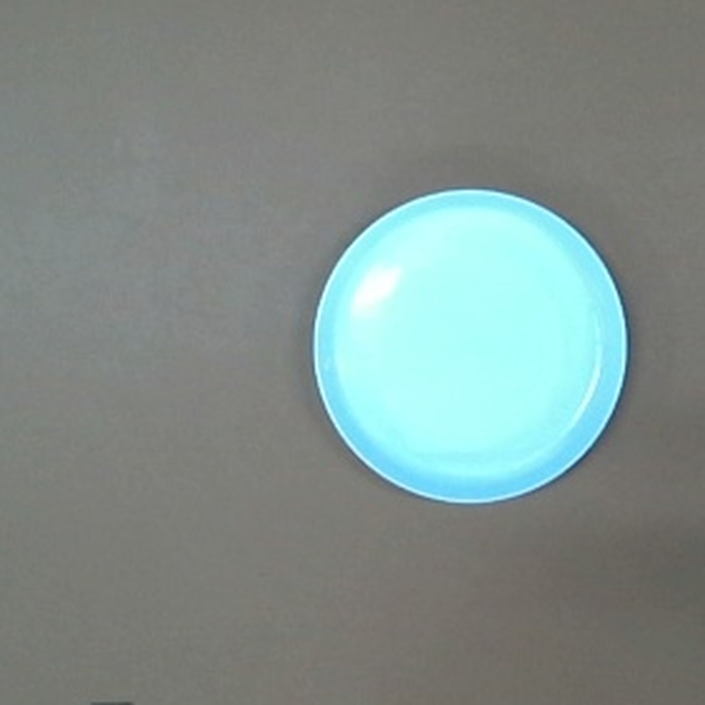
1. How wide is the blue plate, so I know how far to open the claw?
0.187 metres
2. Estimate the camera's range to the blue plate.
0.589 metres
